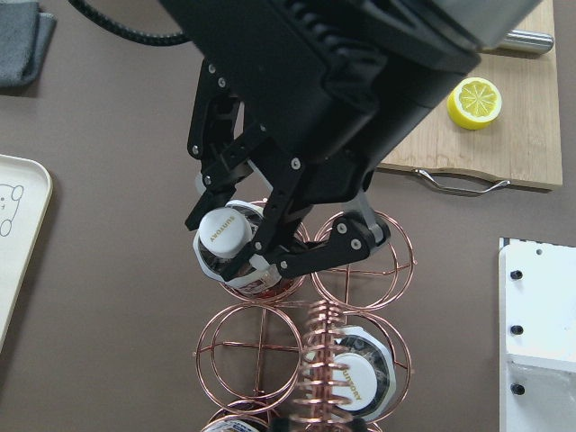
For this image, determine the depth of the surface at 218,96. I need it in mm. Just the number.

246

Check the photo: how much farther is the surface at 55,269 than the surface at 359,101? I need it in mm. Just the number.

326

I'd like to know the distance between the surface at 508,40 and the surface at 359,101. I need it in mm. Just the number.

504

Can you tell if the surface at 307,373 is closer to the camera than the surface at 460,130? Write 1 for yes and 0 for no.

1

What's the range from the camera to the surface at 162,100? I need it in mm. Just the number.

511

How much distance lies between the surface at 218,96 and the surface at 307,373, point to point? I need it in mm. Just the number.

220

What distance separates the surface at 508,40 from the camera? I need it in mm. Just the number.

525

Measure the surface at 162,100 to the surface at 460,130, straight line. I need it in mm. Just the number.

364

